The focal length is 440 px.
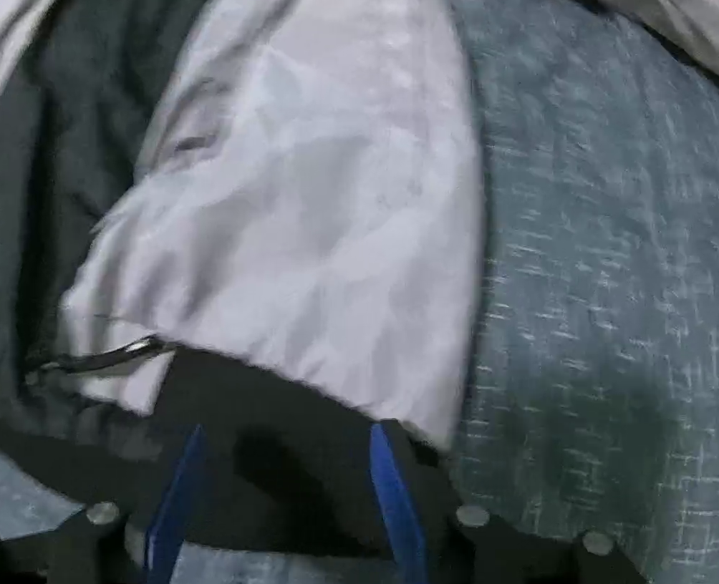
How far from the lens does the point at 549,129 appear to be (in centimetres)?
18.6

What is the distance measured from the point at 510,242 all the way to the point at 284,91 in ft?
0.371

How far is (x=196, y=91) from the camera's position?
19.5cm

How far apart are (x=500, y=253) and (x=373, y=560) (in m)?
0.129

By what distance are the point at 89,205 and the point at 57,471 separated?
14.2 cm

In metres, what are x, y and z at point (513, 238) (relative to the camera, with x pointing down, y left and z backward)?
(-0.022, -0.064, -0.173)

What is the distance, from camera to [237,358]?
0.509 ft

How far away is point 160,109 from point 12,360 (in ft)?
0.513

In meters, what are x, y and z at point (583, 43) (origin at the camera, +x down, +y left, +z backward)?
(-0.139, -0.131, -0.196)

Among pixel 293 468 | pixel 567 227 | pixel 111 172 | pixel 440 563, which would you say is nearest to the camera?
pixel 440 563

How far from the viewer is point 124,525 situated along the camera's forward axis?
0.067 m

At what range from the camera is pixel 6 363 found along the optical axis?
175 mm

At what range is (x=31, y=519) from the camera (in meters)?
0.165

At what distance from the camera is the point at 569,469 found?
0.460 feet

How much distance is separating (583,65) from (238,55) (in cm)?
18.0

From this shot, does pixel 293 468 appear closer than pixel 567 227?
Yes

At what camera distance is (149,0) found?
0.245 m

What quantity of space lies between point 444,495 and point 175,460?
0.061 meters

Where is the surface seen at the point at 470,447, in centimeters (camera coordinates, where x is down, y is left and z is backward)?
(5.5, -4.2, -15.1)

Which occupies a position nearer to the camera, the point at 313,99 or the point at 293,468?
the point at 293,468

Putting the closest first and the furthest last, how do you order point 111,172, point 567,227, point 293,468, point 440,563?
point 440,563 → point 293,468 → point 567,227 → point 111,172

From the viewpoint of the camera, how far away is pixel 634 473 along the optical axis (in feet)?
0.440

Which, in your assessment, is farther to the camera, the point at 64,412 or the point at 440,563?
the point at 64,412
